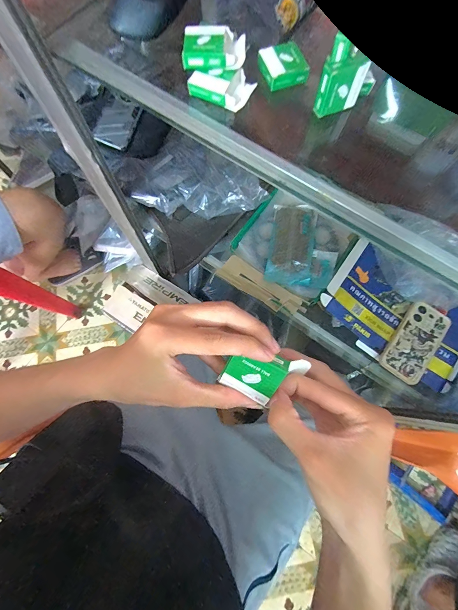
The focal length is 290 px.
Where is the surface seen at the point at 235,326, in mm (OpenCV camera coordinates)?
(5, 17, 227)

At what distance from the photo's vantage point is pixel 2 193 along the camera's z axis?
0.63 m

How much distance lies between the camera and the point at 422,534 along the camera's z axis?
2.852ft

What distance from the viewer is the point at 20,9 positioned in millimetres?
295

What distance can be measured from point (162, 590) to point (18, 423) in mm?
278

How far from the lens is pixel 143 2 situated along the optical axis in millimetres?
344

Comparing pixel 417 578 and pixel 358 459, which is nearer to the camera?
pixel 358 459

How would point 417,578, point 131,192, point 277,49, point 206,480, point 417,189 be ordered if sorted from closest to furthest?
point 277,49
point 206,480
point 417,189
point 131,192
point 417,578

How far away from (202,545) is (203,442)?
0.443 feet

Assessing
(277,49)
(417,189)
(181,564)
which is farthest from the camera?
(417,189)

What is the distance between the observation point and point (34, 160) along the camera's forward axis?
1.04 meters

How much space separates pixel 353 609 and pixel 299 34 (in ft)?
2.13

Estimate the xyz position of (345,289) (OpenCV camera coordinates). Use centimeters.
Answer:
(23.8, -3.2, 59.3)

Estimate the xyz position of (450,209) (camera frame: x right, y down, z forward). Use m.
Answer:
(0.402, -0.174, 0.526)

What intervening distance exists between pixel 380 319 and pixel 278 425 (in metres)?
0.46

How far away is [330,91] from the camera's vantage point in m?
0.30

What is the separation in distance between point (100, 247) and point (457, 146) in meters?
0.96

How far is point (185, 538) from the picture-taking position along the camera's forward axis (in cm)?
40.8

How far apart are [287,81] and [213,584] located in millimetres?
625

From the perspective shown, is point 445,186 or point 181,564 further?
point 445,186

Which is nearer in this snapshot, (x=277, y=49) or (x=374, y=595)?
(x=374, y=595)

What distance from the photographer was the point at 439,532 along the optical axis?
859mm

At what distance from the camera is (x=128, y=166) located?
0.63 metres
